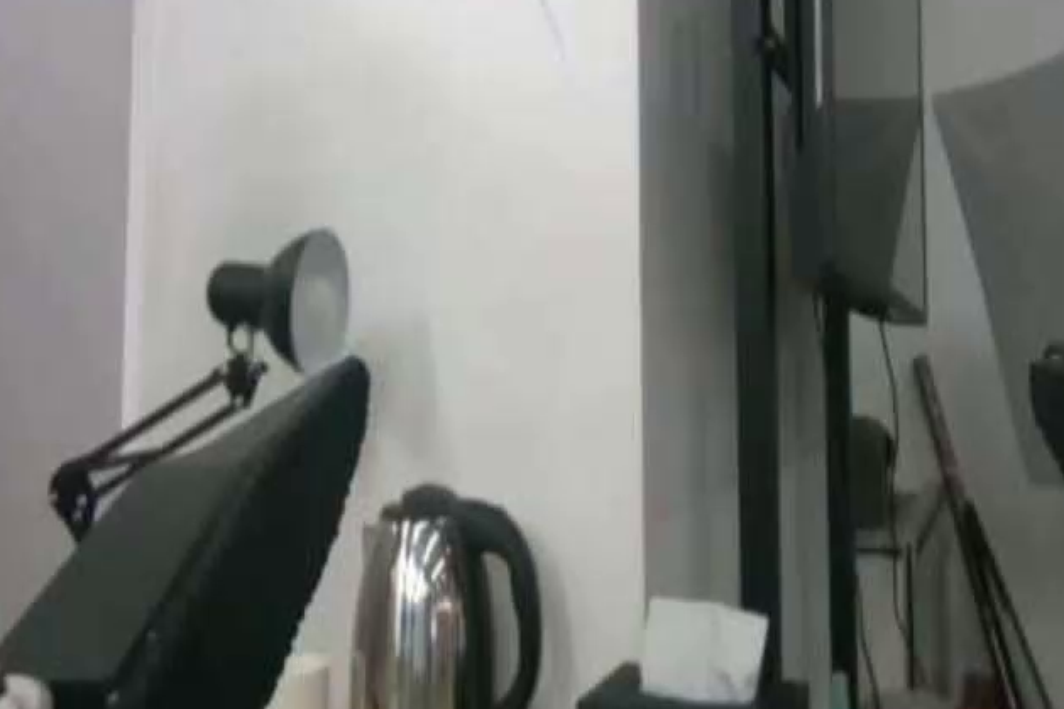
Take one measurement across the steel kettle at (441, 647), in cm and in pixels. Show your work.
Actual size: about 19.0 cm
Endpoints: (354, 644), (540, 652)
Apparent size = sqrt((540 - 354)^2 + (652 - 644)^2) = 186 px
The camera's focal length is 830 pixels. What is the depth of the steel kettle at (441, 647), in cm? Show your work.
Distance = focal length * actual size / apparent size = 830 * 19.0 / 186 = 84.8 cm
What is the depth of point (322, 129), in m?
1.072
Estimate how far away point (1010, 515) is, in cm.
279.1
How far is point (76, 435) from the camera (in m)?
1.139
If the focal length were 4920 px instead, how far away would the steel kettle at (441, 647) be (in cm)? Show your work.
Distance = focal length * actual size / apparent size = 4920 * 19.0 / 186 = 502.6 cm
